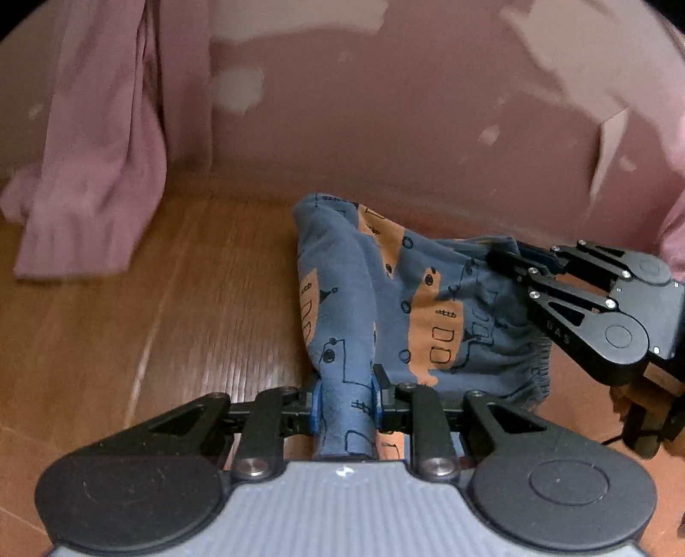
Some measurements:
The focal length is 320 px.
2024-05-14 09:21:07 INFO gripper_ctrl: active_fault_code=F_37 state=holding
How far does the point at (394,177) lie from the point of view of this shot in m? Just the number. Answer: 0.419
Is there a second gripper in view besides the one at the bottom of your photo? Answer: Yes, on the right.
What's the distance from my viewpoint to the point at (203,112) in m? Just the number. Answer: 0.277
I'd like the distance from the camera to the point at (378,171). In m, please. Just the number. Answer: 0.410
What distance is the wooden floor @ (171,308) from the camera at in m? Just the number. Answer: 0.201
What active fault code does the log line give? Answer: F_37
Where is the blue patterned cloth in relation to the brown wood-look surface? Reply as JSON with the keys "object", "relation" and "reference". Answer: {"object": "blue patterned cloth", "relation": "on", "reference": "brown wood-look surface"}
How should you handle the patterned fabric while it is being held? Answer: Grip it firmly, without yanking.
